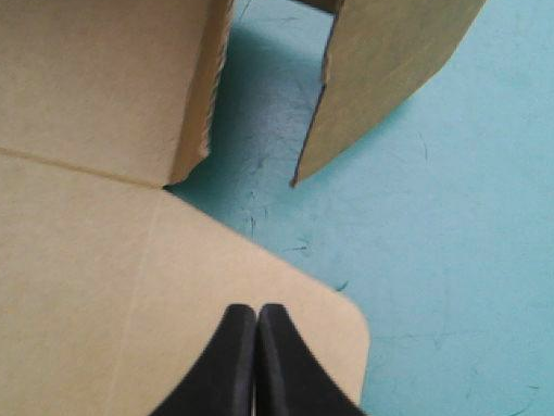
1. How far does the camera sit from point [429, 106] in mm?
around 247 millimetres
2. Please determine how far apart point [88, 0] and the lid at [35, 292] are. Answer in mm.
around 134 millimetres
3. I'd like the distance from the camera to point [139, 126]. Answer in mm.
around 235 millimetres
